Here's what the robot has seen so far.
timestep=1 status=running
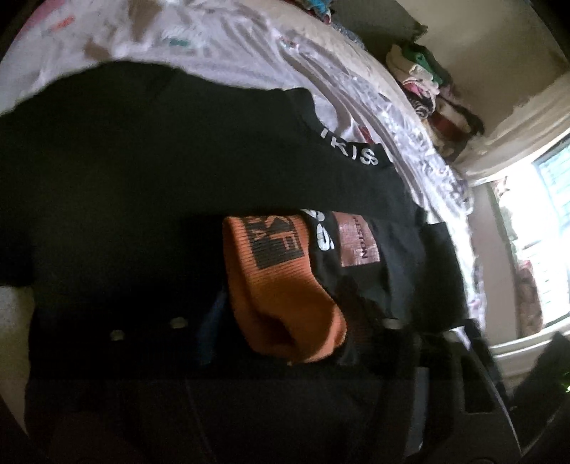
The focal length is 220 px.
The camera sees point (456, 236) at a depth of 42 centimeters.
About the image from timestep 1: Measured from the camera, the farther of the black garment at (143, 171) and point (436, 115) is point (436, 115).
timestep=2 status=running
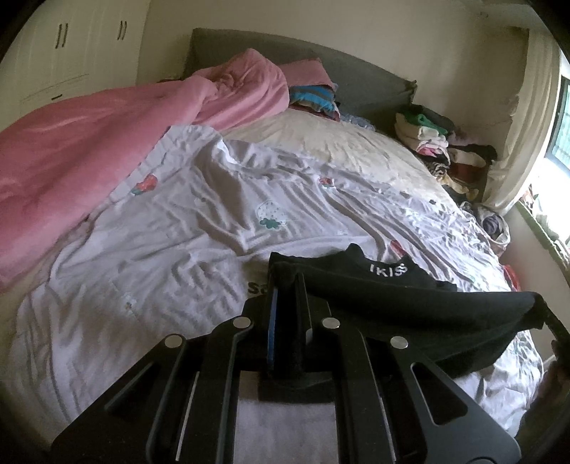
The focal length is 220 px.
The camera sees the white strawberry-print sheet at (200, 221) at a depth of 36 centimeters.
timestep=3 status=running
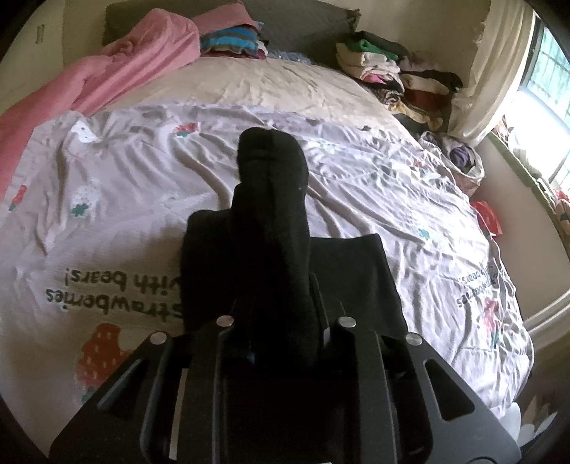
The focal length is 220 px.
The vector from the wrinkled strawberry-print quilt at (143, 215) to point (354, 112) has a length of 76 centimeters.
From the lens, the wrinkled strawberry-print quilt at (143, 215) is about 24 centimeters away.
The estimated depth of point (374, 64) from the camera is 107 centimeters.
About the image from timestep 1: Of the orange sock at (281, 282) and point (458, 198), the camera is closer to the orange sock at (281, 282).
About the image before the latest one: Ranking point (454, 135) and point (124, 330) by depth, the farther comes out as point (454, 135).
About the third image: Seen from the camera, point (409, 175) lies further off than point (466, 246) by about 10 centimeters.
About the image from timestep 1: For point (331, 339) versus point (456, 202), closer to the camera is point (331, 339).
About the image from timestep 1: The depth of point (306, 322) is 8 centimeters.
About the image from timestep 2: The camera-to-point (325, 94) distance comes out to 137 centimeters.
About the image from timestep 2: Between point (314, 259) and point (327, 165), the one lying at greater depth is point (327, 165).
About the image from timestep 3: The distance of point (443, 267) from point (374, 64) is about 141 centimeters.
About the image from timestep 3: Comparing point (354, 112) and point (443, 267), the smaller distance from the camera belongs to point (443, 267).
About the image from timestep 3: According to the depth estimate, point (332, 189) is 35 centimeters from the camera.
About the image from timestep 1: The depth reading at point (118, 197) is 8 centimeters.
